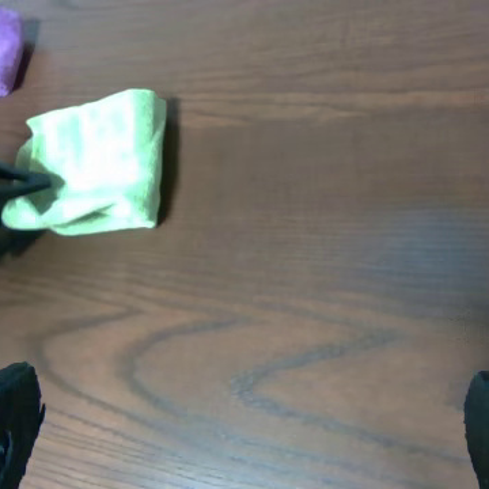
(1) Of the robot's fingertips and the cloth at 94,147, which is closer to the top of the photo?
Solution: The cloth at 94,147
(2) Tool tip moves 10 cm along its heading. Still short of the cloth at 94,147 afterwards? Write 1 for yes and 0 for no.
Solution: 1
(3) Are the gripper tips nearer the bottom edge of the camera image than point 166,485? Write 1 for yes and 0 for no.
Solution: 0
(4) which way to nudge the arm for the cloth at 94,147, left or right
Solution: Left
